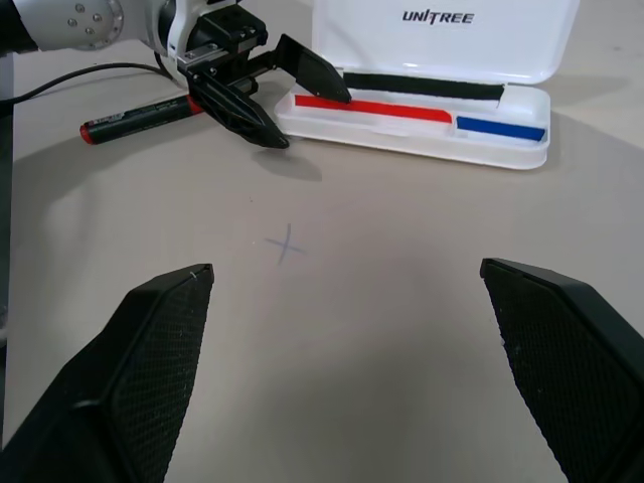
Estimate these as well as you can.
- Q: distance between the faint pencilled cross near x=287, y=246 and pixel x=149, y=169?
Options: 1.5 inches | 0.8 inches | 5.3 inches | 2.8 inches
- 5.3 inches
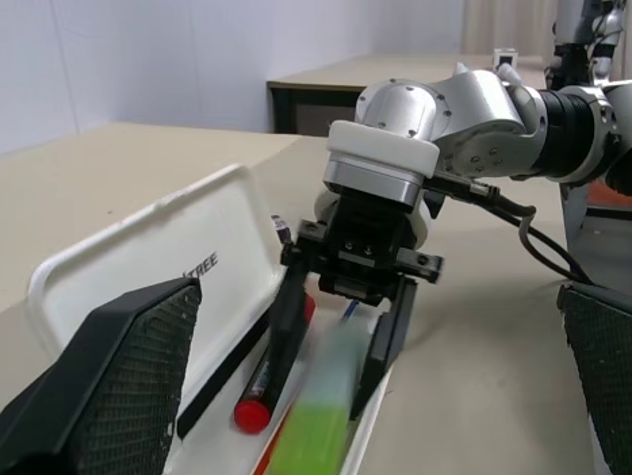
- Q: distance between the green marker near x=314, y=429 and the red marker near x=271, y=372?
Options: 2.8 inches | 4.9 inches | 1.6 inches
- 1.6 inches
